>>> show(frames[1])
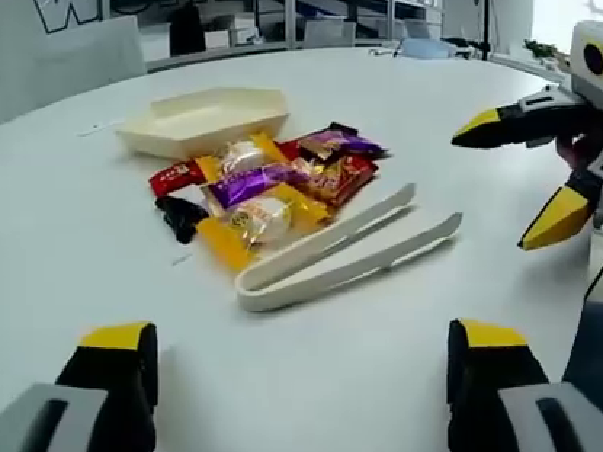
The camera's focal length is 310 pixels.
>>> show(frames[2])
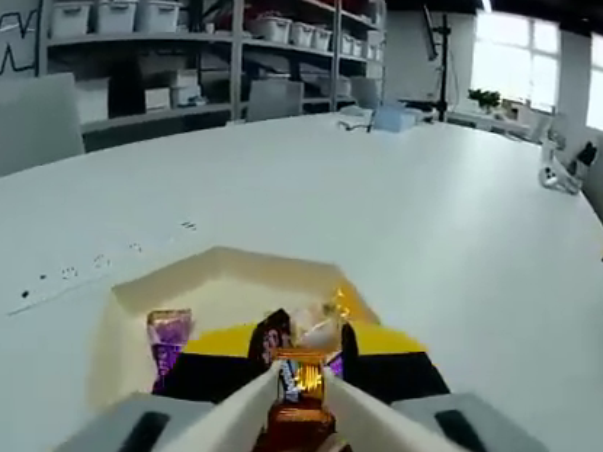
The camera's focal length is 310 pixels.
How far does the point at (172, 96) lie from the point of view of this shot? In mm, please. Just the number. 2091
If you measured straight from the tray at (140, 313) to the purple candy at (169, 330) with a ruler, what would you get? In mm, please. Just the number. 47
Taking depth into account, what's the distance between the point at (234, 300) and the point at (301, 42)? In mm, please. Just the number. 2867
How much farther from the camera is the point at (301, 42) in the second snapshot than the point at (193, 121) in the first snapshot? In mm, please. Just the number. 2143
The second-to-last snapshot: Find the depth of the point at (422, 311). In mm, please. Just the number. 142
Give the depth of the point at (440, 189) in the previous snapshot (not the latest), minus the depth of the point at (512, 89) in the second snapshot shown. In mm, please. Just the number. -3735
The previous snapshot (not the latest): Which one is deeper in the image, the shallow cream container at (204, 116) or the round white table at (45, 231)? shallow cream container
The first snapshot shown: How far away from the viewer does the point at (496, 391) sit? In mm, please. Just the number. 67
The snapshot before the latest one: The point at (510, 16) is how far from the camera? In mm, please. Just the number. 3377
